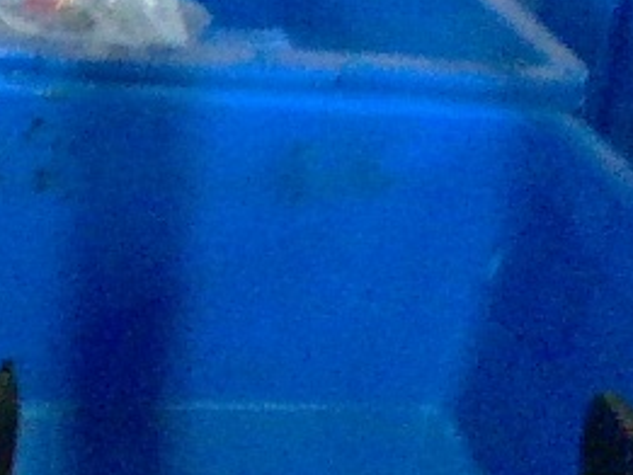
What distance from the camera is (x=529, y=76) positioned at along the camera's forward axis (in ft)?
1.364

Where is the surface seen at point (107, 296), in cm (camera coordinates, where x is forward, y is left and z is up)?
(40.0, 8.7, -2.5)

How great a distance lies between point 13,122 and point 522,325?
0.720 feet

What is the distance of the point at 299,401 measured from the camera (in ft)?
1.479

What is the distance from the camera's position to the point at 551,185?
398 millimetres

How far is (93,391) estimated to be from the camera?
1.391 feet

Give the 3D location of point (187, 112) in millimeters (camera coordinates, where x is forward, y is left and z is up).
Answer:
(365, 49, 48)

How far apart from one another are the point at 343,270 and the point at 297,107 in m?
0.079

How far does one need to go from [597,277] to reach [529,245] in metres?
0.046

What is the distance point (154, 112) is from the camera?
1.187 feet

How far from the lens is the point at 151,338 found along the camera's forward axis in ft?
1.362

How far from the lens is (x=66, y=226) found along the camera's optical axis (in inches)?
14.88

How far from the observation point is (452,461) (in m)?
0.445

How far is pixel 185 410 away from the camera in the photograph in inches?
17.18

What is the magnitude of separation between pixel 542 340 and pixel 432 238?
0.196 ft

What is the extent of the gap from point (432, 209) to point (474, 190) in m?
0.019

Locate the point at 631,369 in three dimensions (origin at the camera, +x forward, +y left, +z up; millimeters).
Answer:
(348, -104, -44)

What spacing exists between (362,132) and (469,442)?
154 mm
